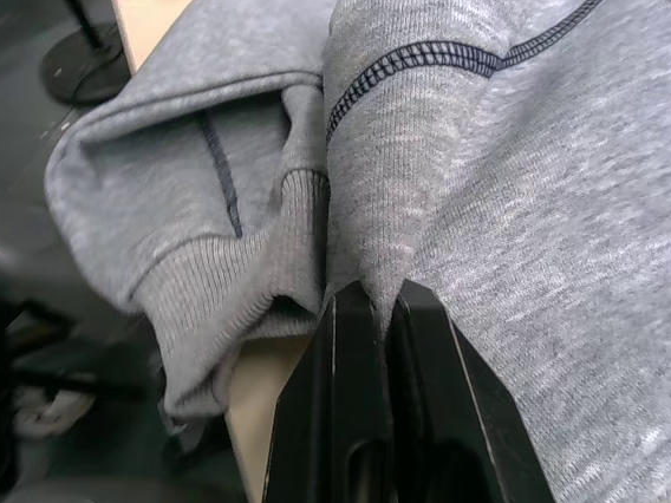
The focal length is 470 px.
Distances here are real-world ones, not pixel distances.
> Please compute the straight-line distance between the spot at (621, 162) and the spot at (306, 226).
77 millimeters.
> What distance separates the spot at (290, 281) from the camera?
108 millimeters.
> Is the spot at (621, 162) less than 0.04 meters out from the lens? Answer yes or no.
No.
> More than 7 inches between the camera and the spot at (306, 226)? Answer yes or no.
No.
